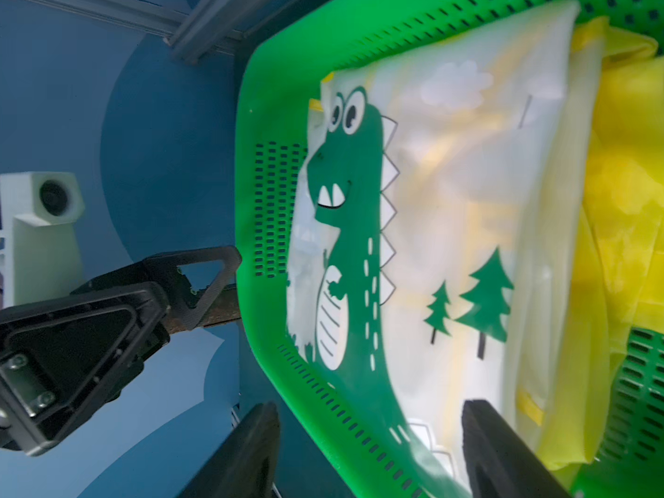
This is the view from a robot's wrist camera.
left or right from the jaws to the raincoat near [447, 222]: Right
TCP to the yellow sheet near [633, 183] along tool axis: 3 in
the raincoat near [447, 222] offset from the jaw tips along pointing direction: 3 in
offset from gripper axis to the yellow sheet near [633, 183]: 5 in to the right, 2 in up
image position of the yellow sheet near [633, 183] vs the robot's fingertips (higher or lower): Higher
